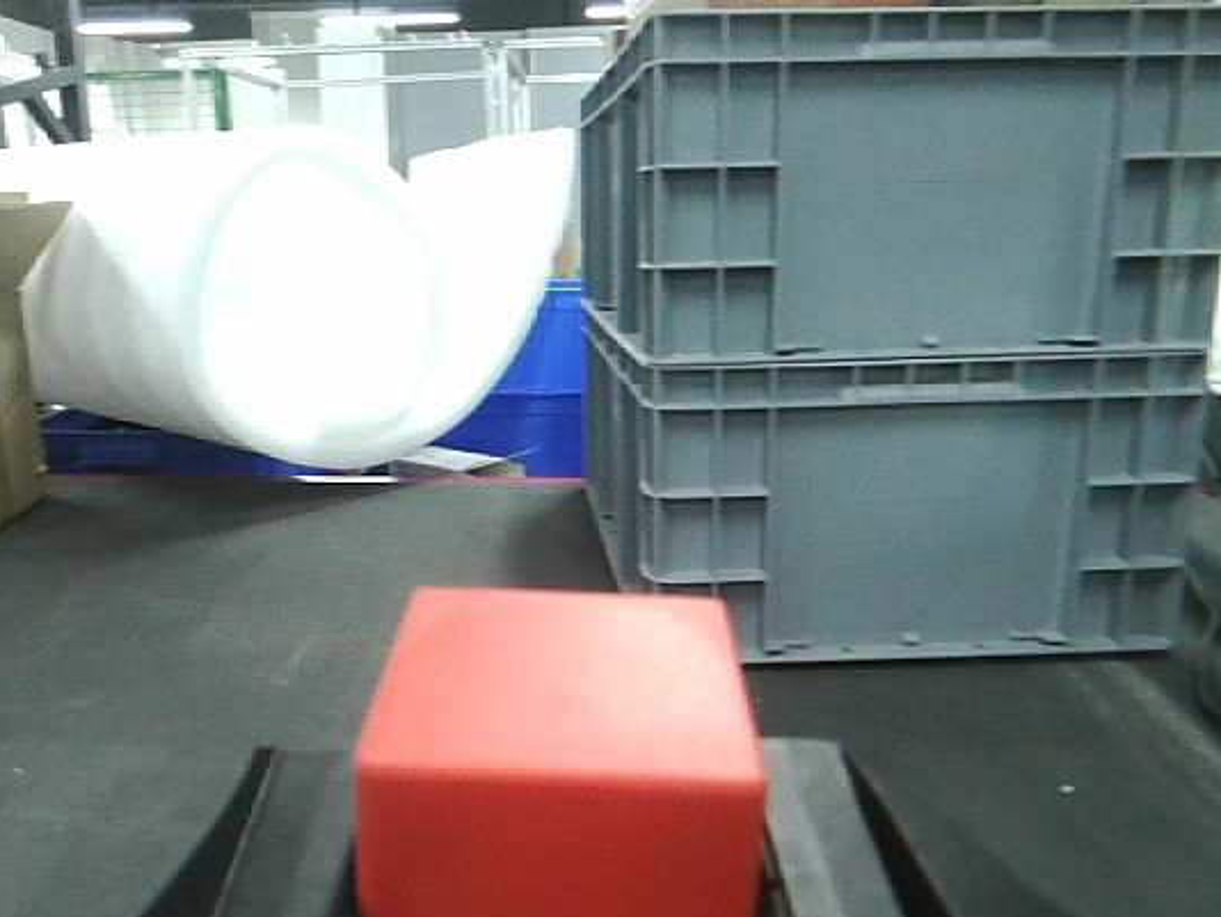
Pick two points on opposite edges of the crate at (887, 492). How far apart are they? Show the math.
Actual size ≈ 22.6 cm
Opposite edges: (877, 658), (896, 359)
Size in pixels = sqrt((896 - 877)^2 + (658 - 359)^2) = 300 px
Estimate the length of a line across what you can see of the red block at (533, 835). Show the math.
Actual size ≈ 3.2 cm
Opposite edges: (359, 828), (761, 846)
Size in pixels = sqrt((761 - 359)^2 + (846 - 828)^2) = 402 px
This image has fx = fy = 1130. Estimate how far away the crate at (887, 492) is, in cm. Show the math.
Distance from the camera = focal length * actual size / size in pixels = 1130 * 22.6 / 300 = 85.1 cm
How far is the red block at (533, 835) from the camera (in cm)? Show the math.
Distance from the camera = focal length * actual size / size in pixels = 1130 * 3.2 / 402 = 9.0 cm
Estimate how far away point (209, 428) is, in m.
1.245
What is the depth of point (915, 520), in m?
0.846
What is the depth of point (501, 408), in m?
1.769
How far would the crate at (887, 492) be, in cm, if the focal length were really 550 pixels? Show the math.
Distance from the camera = focal length * actual size / size in pixels = 550 * 22.6 / 300 = 41.4 cm
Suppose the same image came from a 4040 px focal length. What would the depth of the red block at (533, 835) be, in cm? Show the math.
Distance from the camera = focal length * actual size / size in pixels = 4040 * 3.2 / 402 = 32.2 cm
